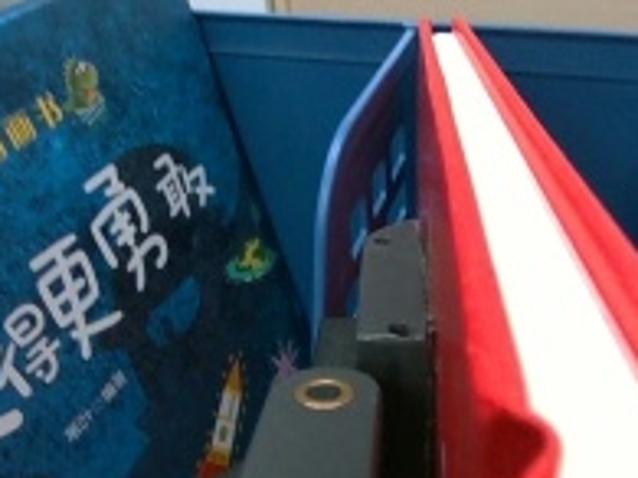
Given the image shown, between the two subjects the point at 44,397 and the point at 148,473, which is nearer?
the point at 44,397

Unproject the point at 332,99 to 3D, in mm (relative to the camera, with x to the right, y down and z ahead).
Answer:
(5, -43, 222)

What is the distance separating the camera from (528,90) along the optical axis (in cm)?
19.7

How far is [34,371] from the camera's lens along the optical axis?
0.171 metres

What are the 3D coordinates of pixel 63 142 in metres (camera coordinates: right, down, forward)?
(-0.060, -0.023, 0.178)

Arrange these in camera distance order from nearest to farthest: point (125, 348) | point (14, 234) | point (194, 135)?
point (14, 234)
point (125, 348)
point (194, 135)

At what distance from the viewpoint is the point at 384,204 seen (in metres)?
0.186

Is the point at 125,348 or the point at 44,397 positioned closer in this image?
the point at 44,397

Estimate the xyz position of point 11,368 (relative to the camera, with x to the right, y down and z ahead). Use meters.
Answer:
(-0.067, 0.029, 0.166)

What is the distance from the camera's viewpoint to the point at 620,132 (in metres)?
0.195

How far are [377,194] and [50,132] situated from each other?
7.9cm

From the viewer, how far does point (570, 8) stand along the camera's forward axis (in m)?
1.222

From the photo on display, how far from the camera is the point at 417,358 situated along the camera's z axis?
85 mm

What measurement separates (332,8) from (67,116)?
129.4 cm

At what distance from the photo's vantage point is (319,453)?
2.61 inches

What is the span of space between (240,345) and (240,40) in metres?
0.098

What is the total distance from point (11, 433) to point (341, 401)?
11.8cm

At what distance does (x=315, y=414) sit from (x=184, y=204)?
153mm

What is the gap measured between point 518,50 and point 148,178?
108 mm

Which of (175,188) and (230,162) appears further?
(230,162)

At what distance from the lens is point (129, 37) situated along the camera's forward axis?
0.197 m

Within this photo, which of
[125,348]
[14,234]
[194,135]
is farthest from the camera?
[194,135]

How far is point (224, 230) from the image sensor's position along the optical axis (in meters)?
0.234
